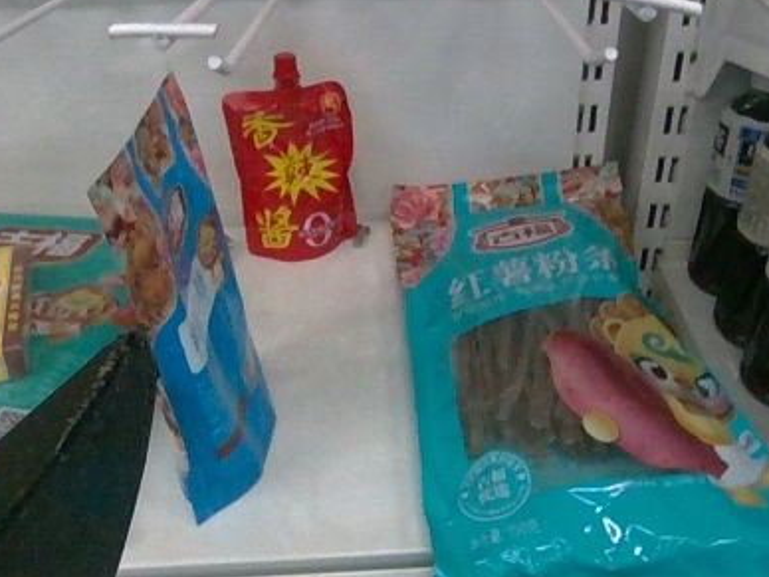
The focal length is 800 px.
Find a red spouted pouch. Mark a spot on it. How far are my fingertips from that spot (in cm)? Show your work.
Where the fingertips would meet: pixel (473, 367), depth ≈ 10.0 cm
Red spouted pouch: pixel (292, 155), depth ≈ 63.6 cm
Forward = object depth - fingertip depth = 63.6 - 10.0 = 53.6 cm
Right of the fingertips ≈ -9.8 cm
Down from the fingertips ≈ -4.7 cm
Total distance = √(forward² + right² + down²) = √(53.6² + (-9.8)² + (-4.7)²) = 54.7 cm
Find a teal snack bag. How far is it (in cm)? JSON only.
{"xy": [585, 385], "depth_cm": 47.0}
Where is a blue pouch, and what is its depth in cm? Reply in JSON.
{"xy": [195, 286], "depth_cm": 42.7}
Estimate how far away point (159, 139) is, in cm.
41.0
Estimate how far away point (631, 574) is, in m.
0.40
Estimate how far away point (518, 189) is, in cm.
69.4
